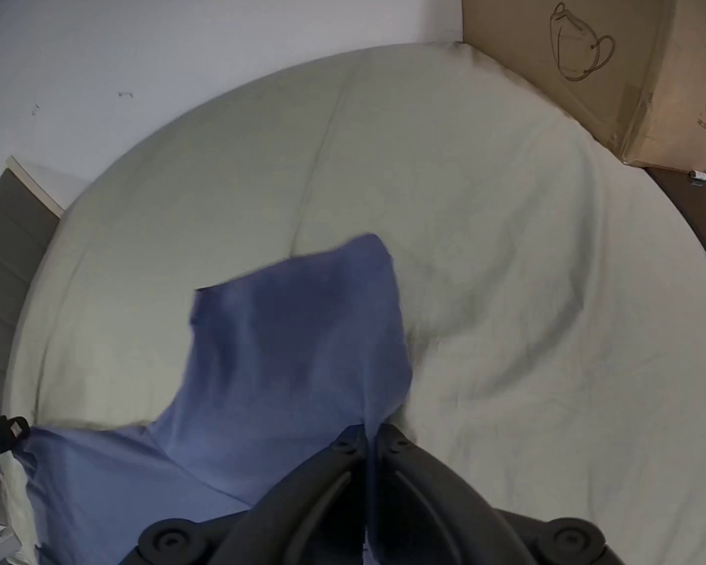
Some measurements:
Which one's nearer, the spot at (384, 318) or the spot at (334, 143)? Answer in JSON.
Answer: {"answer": "spot at (384, 318)"}
Which one's nearer, the spot at (489, 245) or the spot at (492, 142)? Answer in JSON.
Answer: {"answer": "spot at (489, 245)"}
Which one's nearer, the spot at (228, 251) or the spot at (259, 519)? Answer in JSON.
Answer: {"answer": "spot at (259, 519)"}
